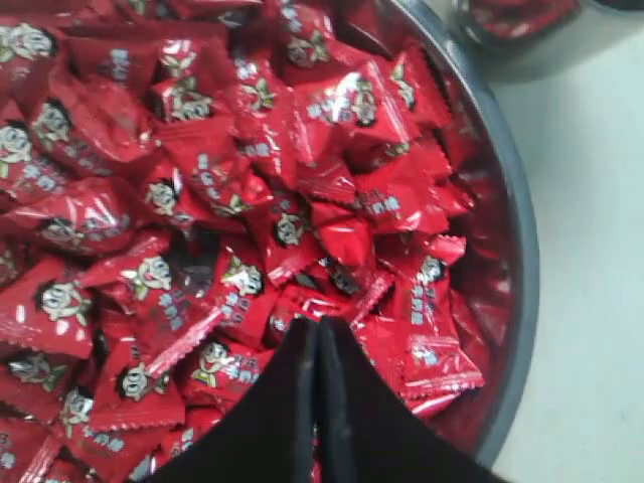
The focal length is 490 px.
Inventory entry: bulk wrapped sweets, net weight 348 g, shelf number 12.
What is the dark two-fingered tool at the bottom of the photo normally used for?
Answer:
Gripping and picking things up
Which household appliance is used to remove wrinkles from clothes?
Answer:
An iron
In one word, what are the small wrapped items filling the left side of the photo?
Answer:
Candies
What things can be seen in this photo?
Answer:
Wrapped red candies, a round metal container, a dark gripper
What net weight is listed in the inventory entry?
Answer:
348 g
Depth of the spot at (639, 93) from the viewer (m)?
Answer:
Looks like 0.234 m.
